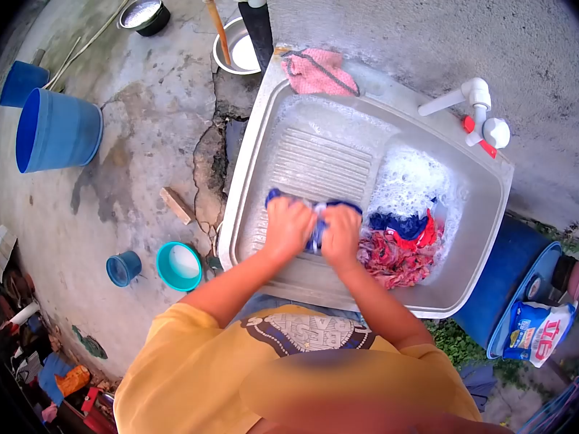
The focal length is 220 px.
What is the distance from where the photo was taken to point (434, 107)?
13.85 inches

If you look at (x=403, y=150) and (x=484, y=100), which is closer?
(x=484, y=100)

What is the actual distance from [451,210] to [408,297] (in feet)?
1.13

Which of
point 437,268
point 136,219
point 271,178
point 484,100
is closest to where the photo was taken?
point 484,100

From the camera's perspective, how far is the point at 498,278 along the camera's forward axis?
1.536ft

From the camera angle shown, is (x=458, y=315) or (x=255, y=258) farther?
(x=458, y=315)

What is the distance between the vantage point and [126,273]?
3.795ft

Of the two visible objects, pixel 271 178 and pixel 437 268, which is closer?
pixel 271 178

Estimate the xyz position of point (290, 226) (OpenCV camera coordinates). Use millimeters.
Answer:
(2, 19, 435)

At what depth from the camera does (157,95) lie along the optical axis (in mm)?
1147

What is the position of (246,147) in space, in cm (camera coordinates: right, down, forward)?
(-8.6, -13.9, 43.0)

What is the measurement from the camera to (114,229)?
1293 millimetres

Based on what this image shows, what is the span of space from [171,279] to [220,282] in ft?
3.68

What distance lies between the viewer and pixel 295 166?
50.1cm

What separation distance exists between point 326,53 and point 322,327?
1.634 feet

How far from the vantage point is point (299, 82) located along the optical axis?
1.294 feet

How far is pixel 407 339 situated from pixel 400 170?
48.1 cm

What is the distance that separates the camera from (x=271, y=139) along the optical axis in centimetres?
49.0

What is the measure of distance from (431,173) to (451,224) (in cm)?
20.6

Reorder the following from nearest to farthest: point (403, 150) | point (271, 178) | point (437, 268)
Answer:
point (271, 178) < point (403, 150) < point (437, 268)

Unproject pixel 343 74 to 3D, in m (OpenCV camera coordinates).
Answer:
(0.103, -0.273, 0.356)

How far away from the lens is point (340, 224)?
0.44m

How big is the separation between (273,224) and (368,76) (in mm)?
389
